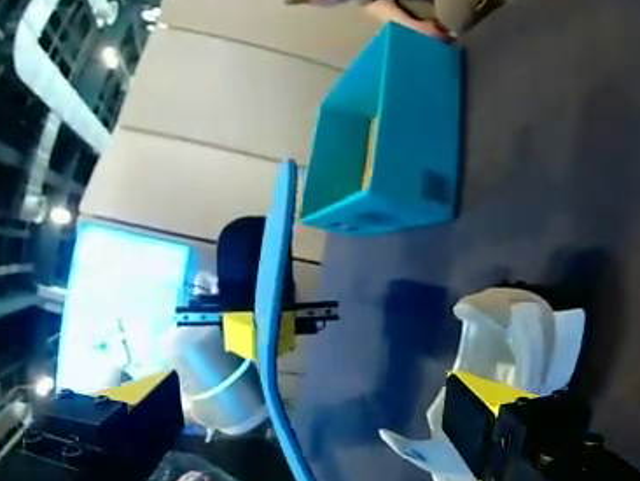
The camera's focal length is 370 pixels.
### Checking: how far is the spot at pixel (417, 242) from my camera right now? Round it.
59 centimeters

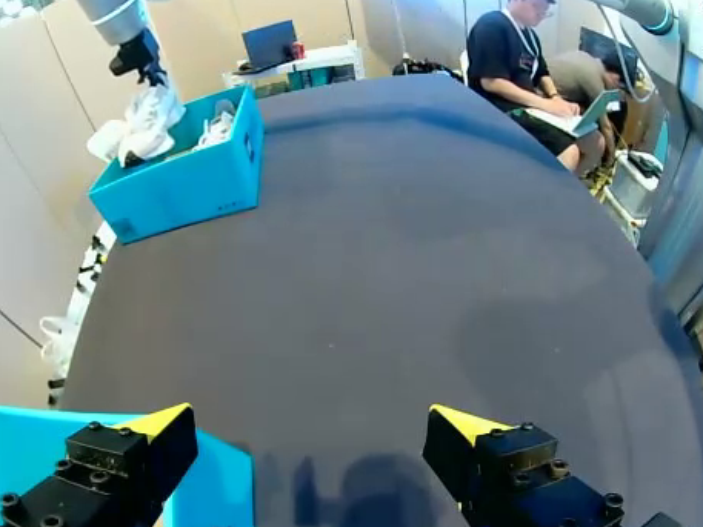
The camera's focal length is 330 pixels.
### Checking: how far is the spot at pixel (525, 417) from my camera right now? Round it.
28 centimeters

